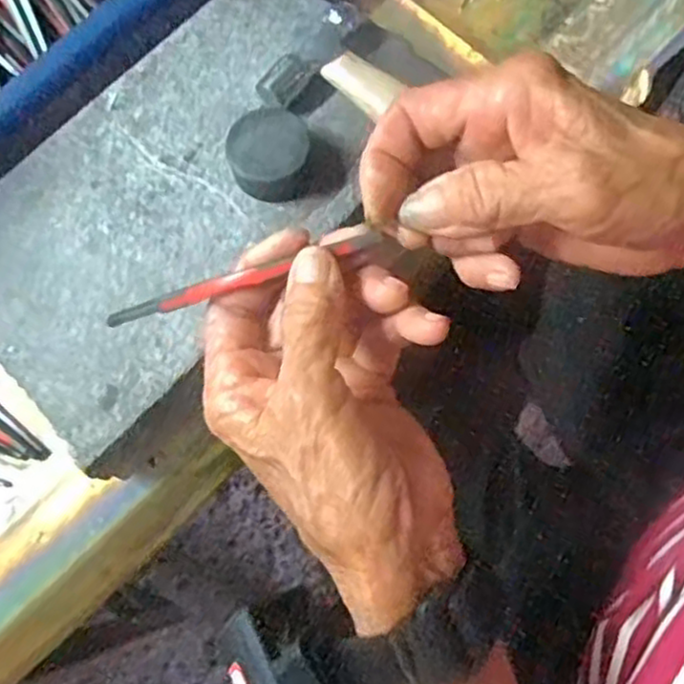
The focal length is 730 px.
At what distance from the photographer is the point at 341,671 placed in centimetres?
23.9

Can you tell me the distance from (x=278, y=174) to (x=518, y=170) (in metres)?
0.132

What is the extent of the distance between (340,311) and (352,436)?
4.2cm

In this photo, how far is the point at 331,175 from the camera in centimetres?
34.6

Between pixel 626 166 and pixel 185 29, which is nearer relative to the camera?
pixel 626 166

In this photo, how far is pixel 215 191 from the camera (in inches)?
13.40

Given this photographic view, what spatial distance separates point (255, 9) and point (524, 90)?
0.647 ft

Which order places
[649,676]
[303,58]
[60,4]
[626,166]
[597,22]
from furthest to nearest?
[597,22] → [60,4] → [303,58] → [649,676] → [626,166]

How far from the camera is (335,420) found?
0.707 feet

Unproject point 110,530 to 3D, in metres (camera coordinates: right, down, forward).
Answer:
(-0.117, 0.095, 0.367)

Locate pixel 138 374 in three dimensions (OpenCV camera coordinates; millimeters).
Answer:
(-88, 14, 317)

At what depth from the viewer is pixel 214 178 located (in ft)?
1.121

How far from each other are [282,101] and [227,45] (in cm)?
5.1

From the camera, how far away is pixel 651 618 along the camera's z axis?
27.9 centimetres

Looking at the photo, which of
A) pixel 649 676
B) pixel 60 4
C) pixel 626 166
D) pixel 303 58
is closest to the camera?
pixel 626 166

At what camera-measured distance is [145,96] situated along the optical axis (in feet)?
1.162

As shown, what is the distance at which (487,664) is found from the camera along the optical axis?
230mm

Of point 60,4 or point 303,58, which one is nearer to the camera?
point 303,58

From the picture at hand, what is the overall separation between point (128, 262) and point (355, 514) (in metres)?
0.178

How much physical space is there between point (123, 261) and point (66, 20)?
144mm

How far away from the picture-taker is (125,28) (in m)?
0.380

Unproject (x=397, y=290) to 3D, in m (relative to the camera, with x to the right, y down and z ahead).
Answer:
(0.019, -0.017, 0.245)

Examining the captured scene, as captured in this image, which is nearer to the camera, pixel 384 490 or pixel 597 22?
pixel 384 490
